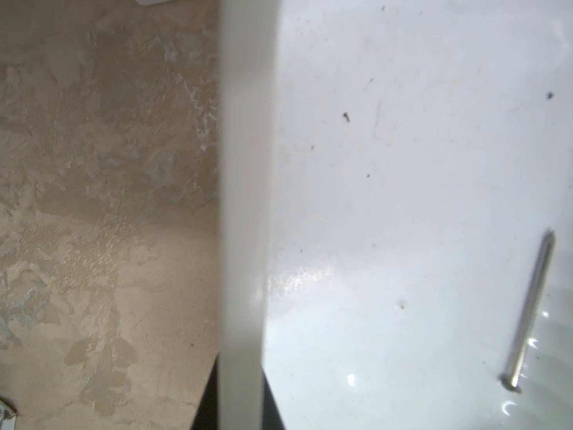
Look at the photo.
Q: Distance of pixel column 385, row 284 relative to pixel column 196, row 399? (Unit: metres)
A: I'd say 0.124m.
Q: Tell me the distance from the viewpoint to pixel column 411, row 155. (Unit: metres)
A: I'd estimate 0.121m.
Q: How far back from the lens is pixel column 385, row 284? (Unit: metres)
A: That's 0.133m.
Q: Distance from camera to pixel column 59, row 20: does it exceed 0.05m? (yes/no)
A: yes
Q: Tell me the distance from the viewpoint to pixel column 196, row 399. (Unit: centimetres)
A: Approximately 14.9cm.
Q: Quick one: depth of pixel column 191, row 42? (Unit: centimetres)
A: Maybe 11.1cm.
